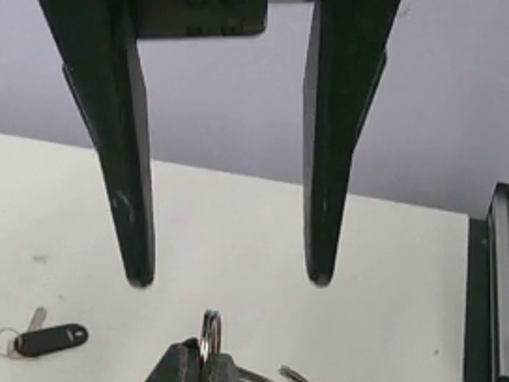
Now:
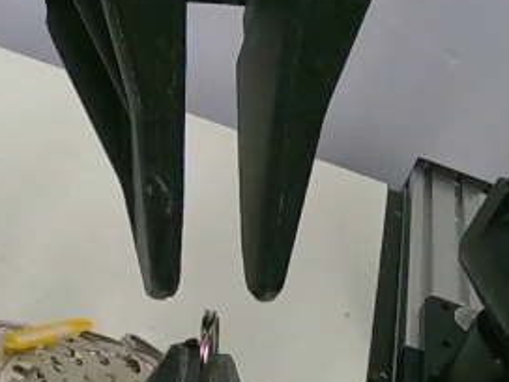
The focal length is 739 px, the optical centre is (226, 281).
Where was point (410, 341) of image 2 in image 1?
[505, 370]
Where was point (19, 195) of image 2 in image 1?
[113, 283]
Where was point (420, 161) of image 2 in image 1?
[500, 186]
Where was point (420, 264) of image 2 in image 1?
out of view
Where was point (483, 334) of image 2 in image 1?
out of view
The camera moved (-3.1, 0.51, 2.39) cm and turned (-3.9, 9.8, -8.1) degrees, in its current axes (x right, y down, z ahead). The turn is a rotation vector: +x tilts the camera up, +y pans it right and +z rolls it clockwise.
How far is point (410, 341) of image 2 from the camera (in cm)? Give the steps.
In image 1: (505, 370)
Lens distortion: small
Without the rotation = (505, 370) rotated by (3.9, -9.8, 8.1) degrees = (356, 344)
Disparity in x = 356 - 410 = -54 px
Pixels from centre = 356 - 226 = 130 px
Depth = (focal length * move right - pixels from centre * move ahead) / disparity = (739 * (-3.1) - 130 * 2.39) / (-54) = (-2290.9 - 310.7) / (-54) = -2601.6 / (-54) = 48.2 cm
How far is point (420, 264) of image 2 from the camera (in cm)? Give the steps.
In image 1: out of view, so can't triangulate
Depth by eye: about 56.1 cm
